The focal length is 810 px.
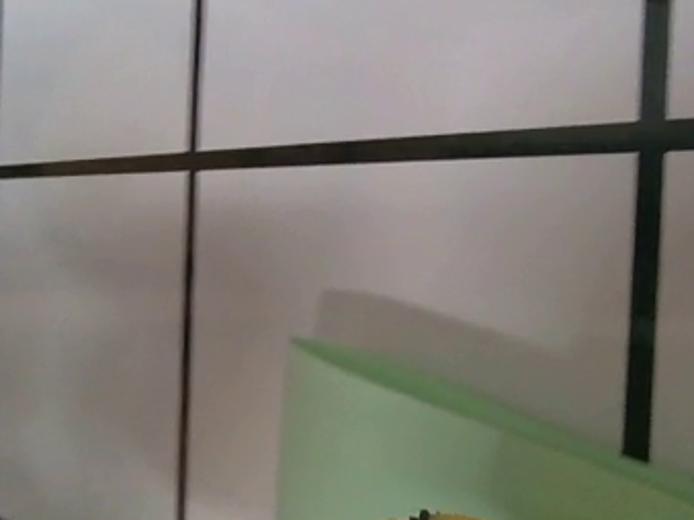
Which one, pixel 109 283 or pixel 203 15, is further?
pixel 109 283

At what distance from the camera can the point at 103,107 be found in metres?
0.196

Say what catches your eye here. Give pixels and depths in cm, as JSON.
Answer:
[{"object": "folded layers", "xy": [428, 451], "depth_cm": 12.6}]

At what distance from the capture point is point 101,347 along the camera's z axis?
0.643 ft

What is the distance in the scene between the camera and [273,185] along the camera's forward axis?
0.152 m

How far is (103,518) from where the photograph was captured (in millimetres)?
195

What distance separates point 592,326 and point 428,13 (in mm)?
55

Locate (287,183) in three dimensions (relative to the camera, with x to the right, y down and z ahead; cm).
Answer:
(-1.1, -1.4, 14.9)

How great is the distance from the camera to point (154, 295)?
0.590 ft

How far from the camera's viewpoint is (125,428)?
0.188 metres

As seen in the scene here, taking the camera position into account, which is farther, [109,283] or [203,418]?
[109,283]

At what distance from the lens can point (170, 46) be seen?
0.177m

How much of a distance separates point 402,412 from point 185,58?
0.297 feet

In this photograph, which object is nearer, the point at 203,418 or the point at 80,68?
the point at 203,418

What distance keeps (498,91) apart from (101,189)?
11.3 centimetres

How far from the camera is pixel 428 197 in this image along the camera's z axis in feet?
0.413

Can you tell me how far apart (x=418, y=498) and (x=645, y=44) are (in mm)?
76

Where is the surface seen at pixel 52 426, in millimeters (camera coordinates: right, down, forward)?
(-76, 43, 213)
